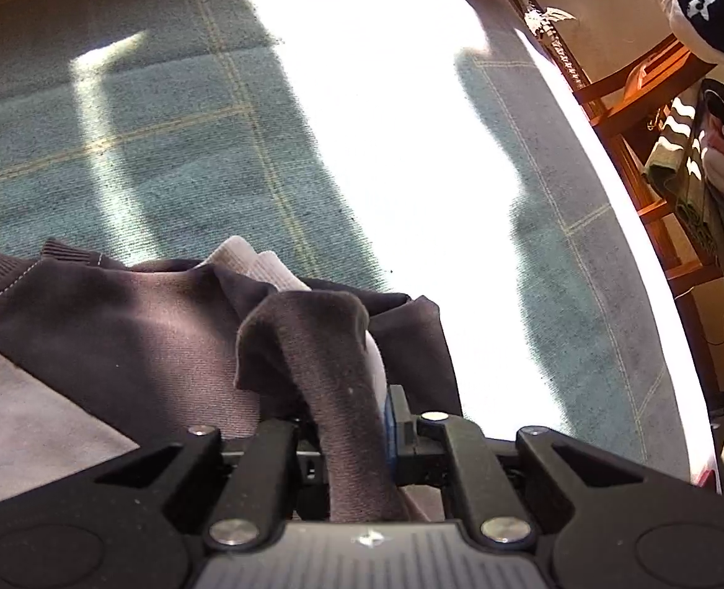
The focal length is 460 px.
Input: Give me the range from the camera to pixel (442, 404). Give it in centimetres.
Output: That's 22.8 cm.
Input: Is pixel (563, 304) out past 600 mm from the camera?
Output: no
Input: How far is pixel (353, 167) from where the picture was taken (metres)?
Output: 0.262 m.
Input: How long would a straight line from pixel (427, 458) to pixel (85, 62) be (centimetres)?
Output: Somewhere around 27.1 cm.
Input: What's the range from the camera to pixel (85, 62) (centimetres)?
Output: Estimated at 21.0 cm.
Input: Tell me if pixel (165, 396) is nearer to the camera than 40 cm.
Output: yes
